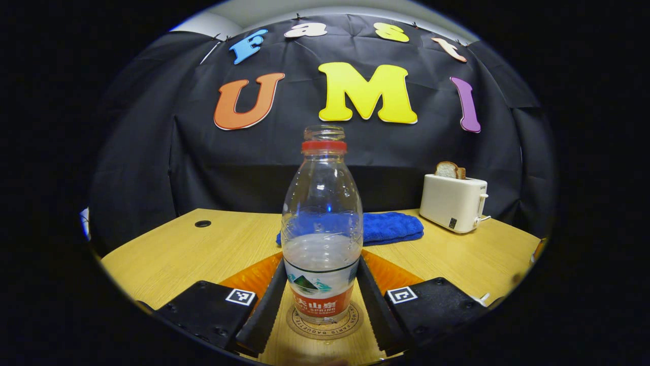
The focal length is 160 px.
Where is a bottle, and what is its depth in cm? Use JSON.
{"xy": [321, 232], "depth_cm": 9.3}
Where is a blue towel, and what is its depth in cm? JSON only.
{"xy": [391, 226], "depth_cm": 32.0}
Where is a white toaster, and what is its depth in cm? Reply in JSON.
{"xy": [454, 196], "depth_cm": 30.8}
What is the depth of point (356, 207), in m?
0.10
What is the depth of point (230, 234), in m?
0.33
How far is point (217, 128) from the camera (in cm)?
46.7
